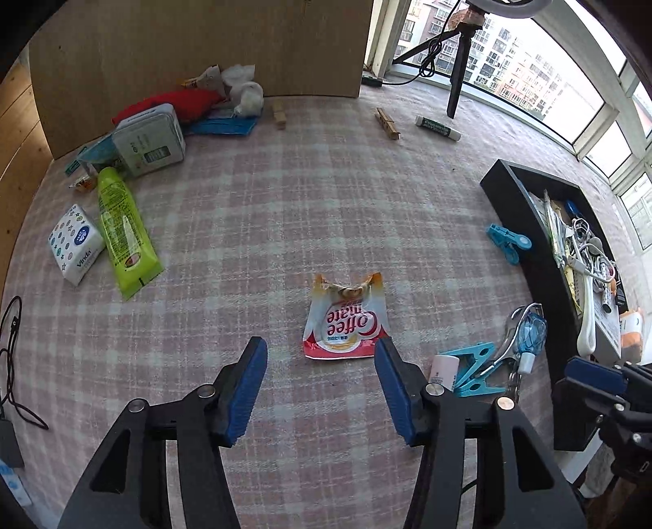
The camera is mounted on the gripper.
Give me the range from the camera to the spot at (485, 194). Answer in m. approx. 0.248 m
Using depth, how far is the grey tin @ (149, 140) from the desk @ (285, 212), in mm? approx. 157 mm
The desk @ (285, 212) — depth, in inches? approx. 7.9 in
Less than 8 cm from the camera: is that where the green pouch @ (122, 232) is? no
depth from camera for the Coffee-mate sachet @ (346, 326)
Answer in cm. approx. 16.8 cm
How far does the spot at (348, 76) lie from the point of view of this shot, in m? approx. 0.262 m
